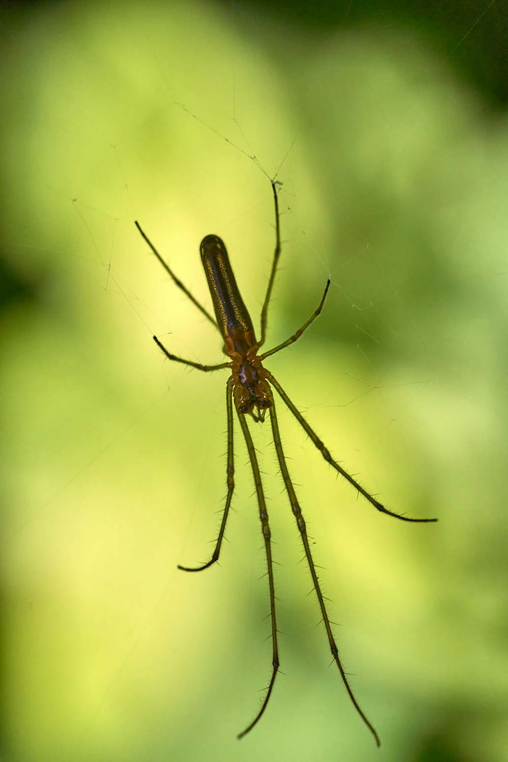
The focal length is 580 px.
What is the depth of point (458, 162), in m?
0.045
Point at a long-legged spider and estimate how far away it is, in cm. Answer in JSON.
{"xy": [257, 405], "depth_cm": 4.4}
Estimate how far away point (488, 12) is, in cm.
4.4
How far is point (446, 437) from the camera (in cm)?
4.6
